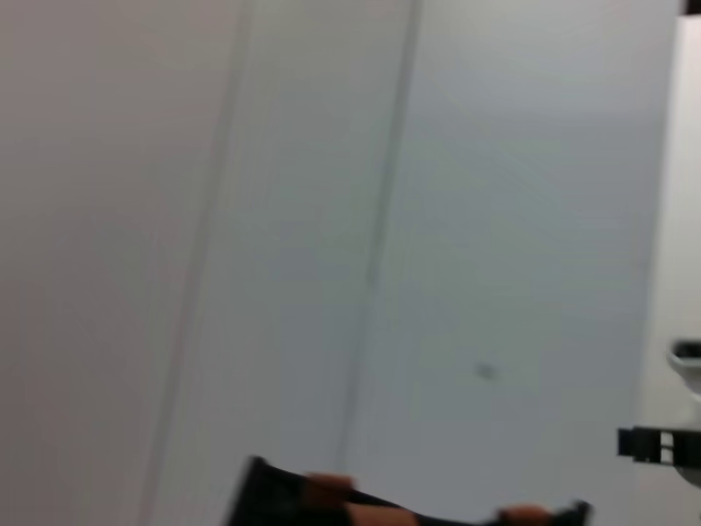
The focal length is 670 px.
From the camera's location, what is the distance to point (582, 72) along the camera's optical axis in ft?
3.334

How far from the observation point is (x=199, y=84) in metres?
0.709

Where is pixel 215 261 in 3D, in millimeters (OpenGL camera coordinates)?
(-143, 5, -747)

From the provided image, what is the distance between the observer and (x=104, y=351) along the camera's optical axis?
24.49 inches

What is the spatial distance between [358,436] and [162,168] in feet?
1.887

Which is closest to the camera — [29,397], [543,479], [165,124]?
[29,397]

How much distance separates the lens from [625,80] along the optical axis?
98.6cm

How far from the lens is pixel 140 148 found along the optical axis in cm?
64.3

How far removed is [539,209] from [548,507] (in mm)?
425

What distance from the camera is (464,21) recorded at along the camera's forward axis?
3.686ft

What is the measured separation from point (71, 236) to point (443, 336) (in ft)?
2.006

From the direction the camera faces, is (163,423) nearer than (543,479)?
Yes

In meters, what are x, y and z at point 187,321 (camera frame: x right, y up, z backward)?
(-0.166, -0.060, -0.716)

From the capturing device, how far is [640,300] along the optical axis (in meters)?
0.924

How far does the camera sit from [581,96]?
1.011 metres

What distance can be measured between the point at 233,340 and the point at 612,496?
543 millimetres

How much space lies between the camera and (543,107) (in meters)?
1.034

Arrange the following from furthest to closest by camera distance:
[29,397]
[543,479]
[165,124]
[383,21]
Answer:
1. [383,21]
2. [543,479]
3. [165,124]
4. [29,397]

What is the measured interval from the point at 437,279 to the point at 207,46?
0.518 meters

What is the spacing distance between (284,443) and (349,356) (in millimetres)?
195

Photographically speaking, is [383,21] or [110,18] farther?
[383,21]

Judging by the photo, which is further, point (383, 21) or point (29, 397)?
point (383, 21)

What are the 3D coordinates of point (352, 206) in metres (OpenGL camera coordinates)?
(0.013, 0.090, -1.009)
